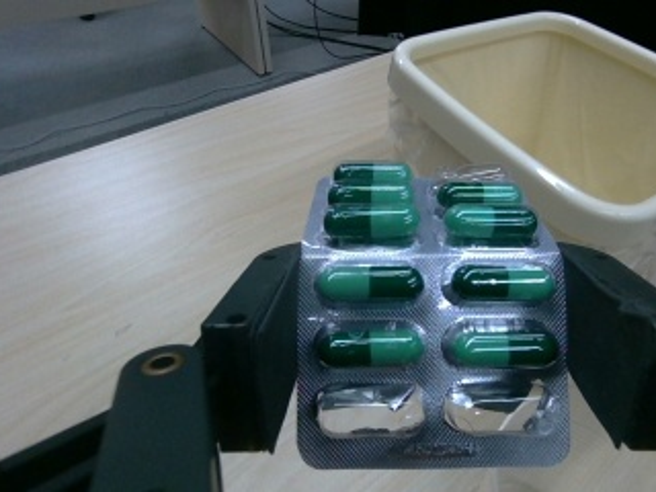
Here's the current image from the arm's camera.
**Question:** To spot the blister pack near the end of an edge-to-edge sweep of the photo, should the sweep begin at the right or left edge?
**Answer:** left

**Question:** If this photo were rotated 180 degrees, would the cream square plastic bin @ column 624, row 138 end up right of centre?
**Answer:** no

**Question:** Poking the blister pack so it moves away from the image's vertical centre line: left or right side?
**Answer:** left

